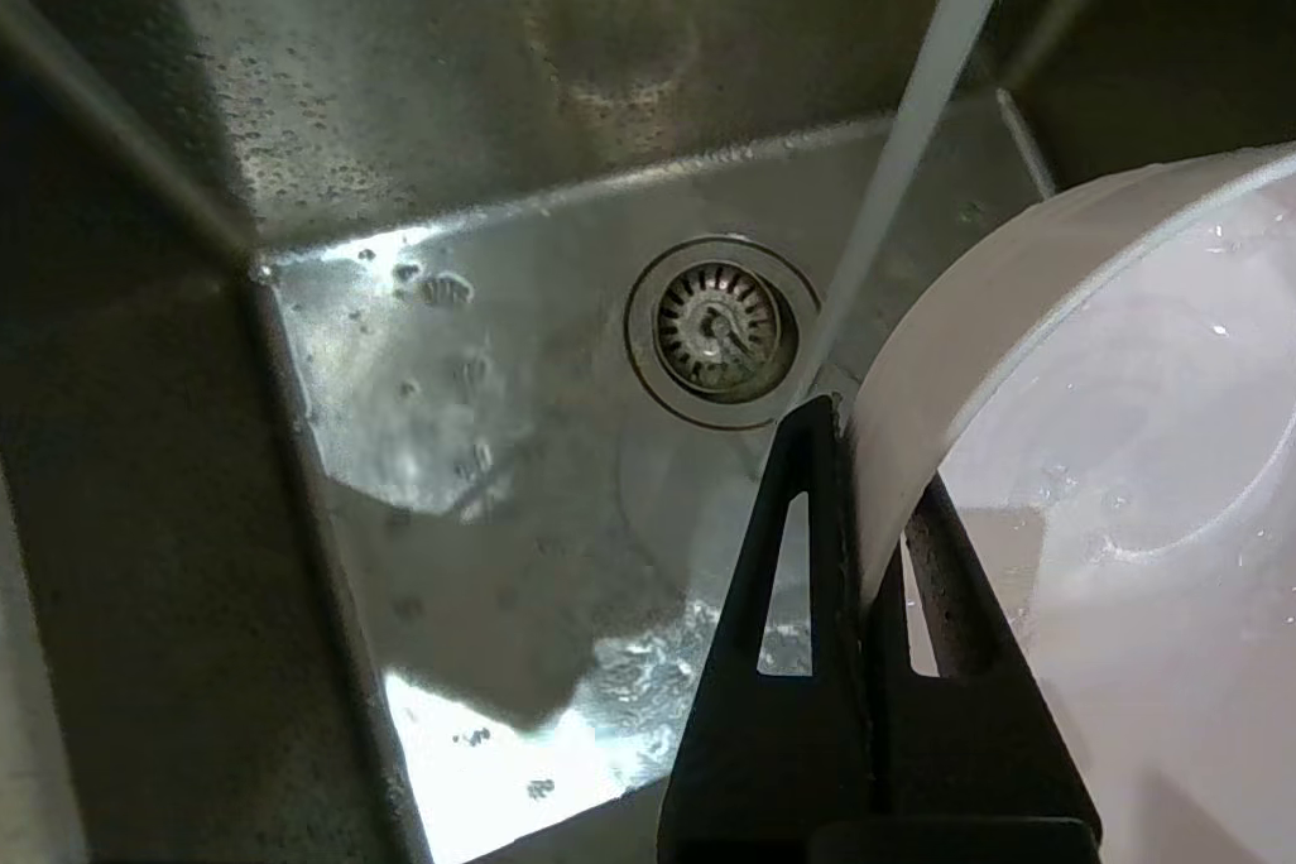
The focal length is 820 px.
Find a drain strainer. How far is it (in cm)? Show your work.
Location: (720, 305)
Endpoints: (687, 418), (743, 241)
Apparent span = √((743 − 687)² + (418 − 241)²) = 186 px
True span ≈ 11.6 cm
Distance = focal length × true span ÷ apparent span = 820 × 11.6 ÷ 186 = 51.1 cm
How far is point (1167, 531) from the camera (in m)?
0.162
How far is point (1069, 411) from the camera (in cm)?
15.3
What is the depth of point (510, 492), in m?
0.450
